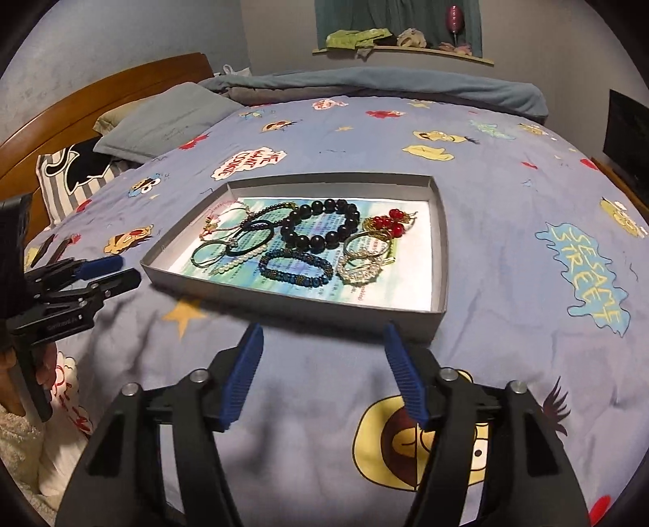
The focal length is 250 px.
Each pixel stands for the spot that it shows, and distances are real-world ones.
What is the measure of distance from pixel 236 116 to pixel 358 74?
0.593m

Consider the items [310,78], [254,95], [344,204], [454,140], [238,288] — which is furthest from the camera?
[254,95]

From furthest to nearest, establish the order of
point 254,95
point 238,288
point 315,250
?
1. point 254,95
2. point 315,250
3. point 238,288

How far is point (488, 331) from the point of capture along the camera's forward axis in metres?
0.143

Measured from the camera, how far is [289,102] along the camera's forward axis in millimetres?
966

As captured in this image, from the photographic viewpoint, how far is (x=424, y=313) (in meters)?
0.130

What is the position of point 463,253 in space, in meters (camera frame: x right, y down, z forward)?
(0.131, -0.011, 0.204)

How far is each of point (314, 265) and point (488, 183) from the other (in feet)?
0.961

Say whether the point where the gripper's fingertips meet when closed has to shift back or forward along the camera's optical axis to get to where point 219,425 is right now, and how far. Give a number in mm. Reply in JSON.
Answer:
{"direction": "back", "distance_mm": 72}

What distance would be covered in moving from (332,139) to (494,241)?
0.424 meters

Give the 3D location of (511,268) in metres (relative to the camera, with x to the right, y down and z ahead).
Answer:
(0.176, 0.002, 0.182)

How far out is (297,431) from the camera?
135 millimetres

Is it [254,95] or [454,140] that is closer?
[454,140]

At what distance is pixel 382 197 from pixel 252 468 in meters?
0.297

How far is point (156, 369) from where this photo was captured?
17.9 centimetres

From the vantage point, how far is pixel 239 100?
3.550 ft

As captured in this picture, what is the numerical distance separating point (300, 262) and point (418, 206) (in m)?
0.149

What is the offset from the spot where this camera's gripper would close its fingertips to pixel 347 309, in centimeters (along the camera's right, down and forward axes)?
(1.5, -1.1, 1.7)

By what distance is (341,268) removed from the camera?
212 mm

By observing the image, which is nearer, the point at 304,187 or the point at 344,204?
the point at 344,204

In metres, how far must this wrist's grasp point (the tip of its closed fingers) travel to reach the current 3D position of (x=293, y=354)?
0.050

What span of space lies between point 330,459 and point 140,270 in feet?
0.996

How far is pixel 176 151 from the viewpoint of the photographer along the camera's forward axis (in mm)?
653

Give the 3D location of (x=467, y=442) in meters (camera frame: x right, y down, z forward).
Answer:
(0.037, 0.045, 0.043)

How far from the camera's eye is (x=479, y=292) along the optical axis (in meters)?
0.171

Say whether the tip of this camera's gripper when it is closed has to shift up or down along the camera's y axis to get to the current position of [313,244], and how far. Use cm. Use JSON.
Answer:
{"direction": "up", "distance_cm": 5.6}

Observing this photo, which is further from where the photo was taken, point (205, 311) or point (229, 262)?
point (229, 262)
